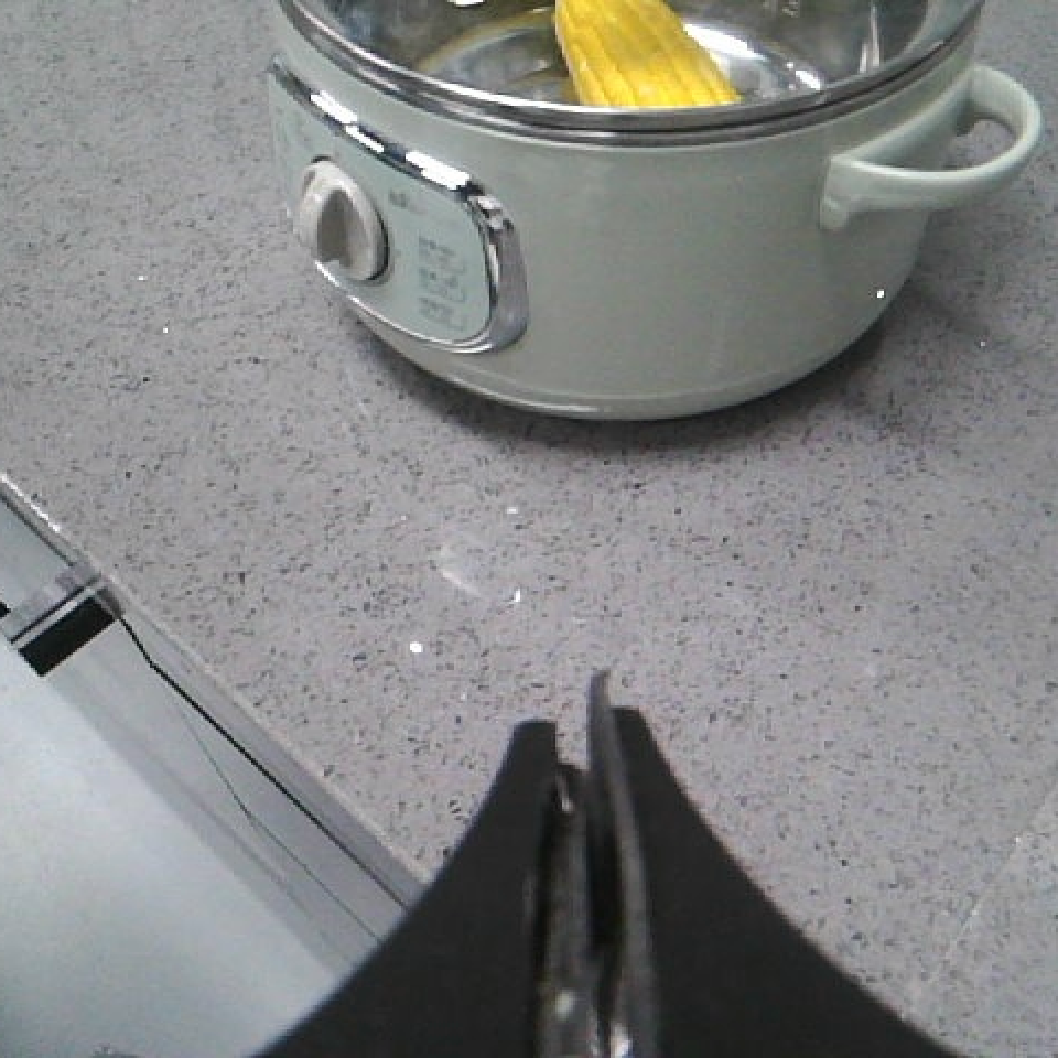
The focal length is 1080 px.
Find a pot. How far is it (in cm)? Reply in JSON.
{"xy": [591, 263], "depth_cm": 32.6}
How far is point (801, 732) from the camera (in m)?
0.340
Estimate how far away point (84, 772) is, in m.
1.129
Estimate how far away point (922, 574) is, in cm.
37.5
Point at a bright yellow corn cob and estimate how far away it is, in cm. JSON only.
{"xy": [629, 54], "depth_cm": 40.0}
